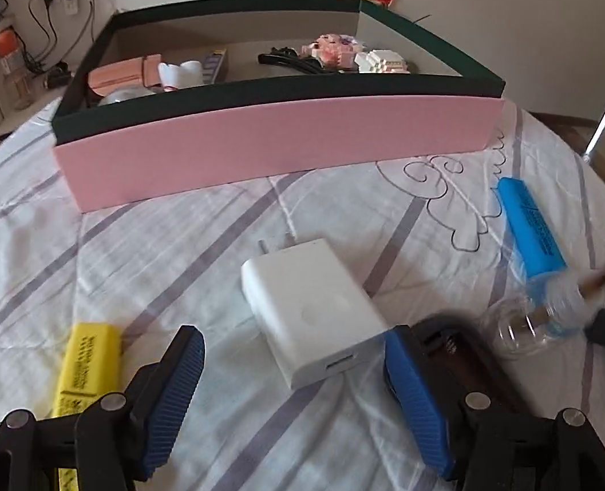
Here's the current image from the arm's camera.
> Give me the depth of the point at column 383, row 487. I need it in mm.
99
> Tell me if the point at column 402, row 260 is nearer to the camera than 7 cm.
no
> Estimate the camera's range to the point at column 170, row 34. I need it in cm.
29.9
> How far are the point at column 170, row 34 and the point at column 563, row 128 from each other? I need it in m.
2.821
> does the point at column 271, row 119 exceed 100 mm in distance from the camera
yes
